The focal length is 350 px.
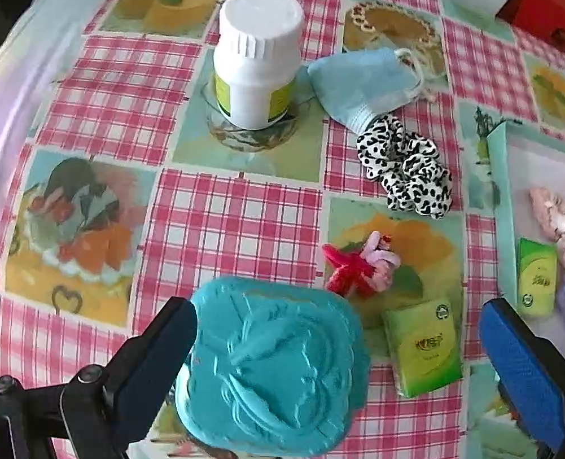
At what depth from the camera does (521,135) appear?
26.4 centimetres

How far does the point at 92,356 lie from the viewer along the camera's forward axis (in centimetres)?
20.5

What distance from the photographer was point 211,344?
142mm

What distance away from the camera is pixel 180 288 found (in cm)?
22.7

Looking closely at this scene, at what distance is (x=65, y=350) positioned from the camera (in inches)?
7.98

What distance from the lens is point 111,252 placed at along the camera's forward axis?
0.737 feet

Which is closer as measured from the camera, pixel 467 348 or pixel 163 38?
pixel 467 348

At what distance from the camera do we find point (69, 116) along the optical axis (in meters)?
0.242

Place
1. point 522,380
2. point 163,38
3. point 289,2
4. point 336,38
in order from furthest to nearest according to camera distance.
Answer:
point 336,38 > point 163,38 > point 289,2 > point 522,380

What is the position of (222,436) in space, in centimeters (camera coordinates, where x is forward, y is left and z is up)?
(13.2, 3.0, -9.1)

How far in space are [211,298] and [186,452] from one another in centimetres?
13.8

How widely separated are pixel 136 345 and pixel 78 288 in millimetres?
166

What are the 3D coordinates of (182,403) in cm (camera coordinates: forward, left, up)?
(13.6, 4.6, -7.7)

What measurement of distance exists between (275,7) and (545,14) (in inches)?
20.47

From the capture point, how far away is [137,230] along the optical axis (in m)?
0.232

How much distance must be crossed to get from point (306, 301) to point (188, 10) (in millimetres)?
299

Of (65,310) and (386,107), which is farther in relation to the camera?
(386,107)

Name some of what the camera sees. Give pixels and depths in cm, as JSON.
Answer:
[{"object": "teal box", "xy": [275, 369], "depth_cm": 13.9}, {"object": "shallow tray", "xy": [498, 177], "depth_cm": 25.3}]
